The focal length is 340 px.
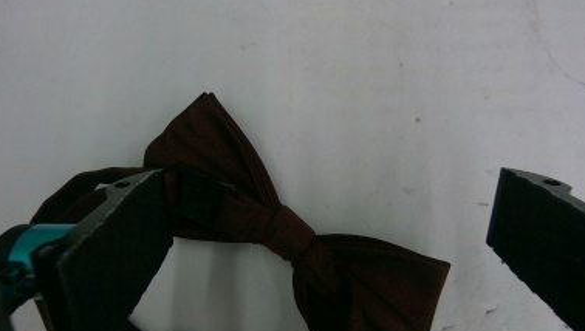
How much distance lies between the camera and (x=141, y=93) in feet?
0.473

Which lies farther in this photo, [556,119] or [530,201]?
[556,119]

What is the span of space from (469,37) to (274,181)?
11.8 cm

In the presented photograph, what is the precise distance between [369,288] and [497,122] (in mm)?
97

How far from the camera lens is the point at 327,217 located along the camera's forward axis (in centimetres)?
13.8

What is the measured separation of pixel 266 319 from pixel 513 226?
3.48 inches

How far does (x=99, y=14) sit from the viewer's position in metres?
0.152

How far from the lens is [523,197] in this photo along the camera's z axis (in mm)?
82

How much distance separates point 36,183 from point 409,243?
0.498 feet

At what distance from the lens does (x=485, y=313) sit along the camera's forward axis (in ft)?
0.438

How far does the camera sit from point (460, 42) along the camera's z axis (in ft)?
0.530

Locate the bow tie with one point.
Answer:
(274, 221)

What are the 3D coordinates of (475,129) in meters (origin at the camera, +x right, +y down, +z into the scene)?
(0.083, -0.016, 0.152)

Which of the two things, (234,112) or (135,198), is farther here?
(234,112)

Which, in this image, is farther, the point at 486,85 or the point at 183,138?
the point at 486,85

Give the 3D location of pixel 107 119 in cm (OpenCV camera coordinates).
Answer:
(-7.8, -1.9, 14.1)

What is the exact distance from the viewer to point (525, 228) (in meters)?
0.082

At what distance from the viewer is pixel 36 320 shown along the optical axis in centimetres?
10.8
